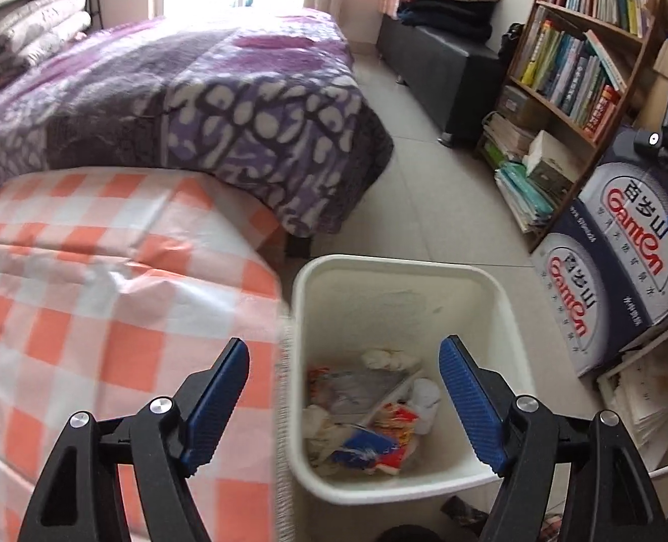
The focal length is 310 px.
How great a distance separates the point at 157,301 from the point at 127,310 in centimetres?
3.1

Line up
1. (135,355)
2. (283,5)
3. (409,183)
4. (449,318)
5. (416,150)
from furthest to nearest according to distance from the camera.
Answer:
(283,5) → (416,150) → (409,183) → (449,318) → (135,355)

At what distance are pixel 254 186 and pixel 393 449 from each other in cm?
40.6

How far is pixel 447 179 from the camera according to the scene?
91.5 centimetres

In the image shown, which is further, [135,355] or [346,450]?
[346,450]

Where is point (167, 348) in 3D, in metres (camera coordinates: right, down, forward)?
(-0.137, 0.065, 0.225)

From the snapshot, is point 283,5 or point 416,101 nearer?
point 416,101

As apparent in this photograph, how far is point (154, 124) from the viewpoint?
0.357 meters

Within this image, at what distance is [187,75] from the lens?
37.4cm

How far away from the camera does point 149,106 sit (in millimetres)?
346

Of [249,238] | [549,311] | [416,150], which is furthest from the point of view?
[416,150]

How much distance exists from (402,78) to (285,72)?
1.397 meters

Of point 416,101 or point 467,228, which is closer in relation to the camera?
point 467,228

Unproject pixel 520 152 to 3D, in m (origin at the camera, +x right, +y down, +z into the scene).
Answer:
(0.579, -0.370, 0.794)

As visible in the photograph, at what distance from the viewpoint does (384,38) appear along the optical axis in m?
1.628

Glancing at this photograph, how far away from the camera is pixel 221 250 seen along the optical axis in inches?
12.39

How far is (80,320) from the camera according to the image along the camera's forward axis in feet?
0.714

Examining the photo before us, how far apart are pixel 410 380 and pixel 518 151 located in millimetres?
793

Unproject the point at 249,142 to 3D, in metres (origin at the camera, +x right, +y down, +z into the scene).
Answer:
(-0.116, -0.173, 0.386)

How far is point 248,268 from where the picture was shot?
0.317m

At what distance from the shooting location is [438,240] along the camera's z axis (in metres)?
0.736

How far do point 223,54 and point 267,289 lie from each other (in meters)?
0.474

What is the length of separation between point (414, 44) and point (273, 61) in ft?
3.744
